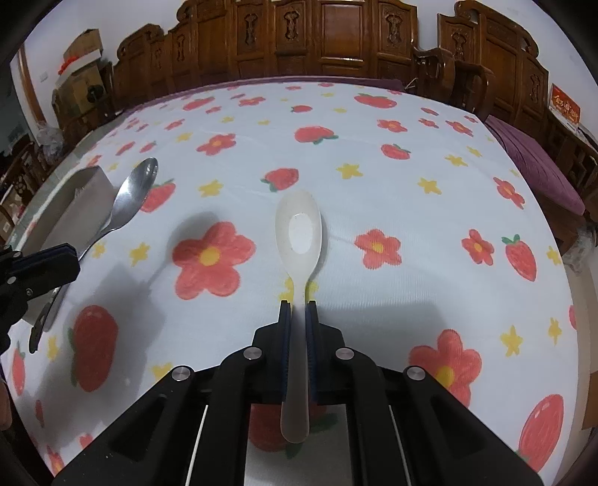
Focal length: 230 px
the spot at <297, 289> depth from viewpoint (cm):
14.1
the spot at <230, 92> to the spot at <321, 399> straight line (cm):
58.7
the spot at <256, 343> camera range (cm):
8.9
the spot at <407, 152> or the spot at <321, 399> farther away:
spot at <407, 152>
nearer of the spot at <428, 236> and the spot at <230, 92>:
spot at <428, 236>
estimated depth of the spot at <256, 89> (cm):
41.7
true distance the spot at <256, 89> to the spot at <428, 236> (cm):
47.8
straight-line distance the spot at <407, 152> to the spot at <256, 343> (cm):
25.5
